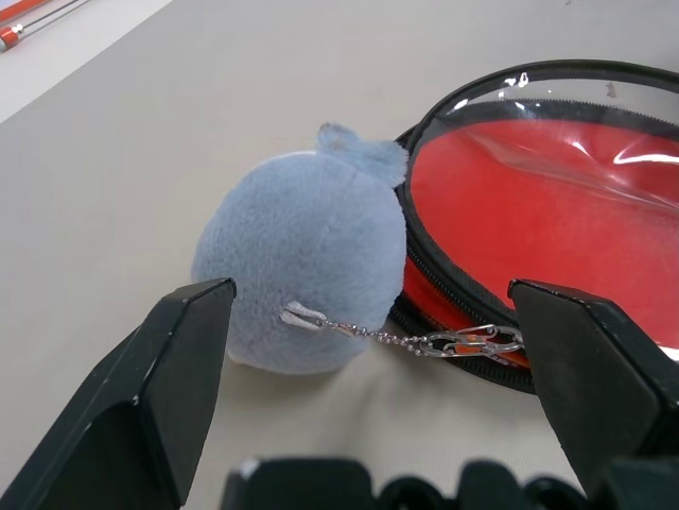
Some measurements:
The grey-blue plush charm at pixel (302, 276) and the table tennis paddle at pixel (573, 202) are 13.7 cm apart.
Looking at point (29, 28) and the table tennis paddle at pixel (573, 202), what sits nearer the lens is the table tennis paddle at pixel (573, 202).
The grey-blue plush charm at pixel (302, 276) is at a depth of 12.6 cm.
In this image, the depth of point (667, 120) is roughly 21.3 cm.
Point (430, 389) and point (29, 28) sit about 61.7 cm from each other.
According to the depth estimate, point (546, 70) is 21.8 cm from the camera.
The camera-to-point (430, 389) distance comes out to 16.9 cm.
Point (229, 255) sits 12.9 cm from the camera.
